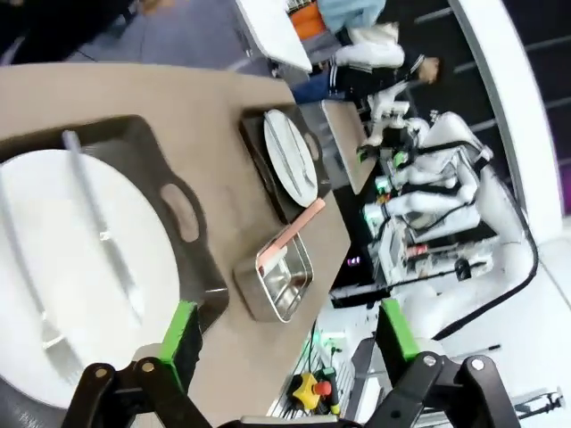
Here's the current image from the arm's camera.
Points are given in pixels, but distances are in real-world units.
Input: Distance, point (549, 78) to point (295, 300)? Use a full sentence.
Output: Point (549, 78) and point (295, 300) sit about 4388mm from each other.
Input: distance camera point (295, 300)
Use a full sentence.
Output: In camera coordinates, point (295, 300) has a depth of 567mm.
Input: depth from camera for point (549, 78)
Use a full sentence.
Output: Relative to the camera, point (549, 78) sits at a depth of 2779mm.
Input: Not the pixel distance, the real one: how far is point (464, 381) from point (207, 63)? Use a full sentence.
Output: In the real scene, point (464, 381) and point (207, 63) are separated by 2570mm, point to point.
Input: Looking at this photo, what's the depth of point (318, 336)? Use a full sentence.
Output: The depth of point (318, 336) is 980mm.
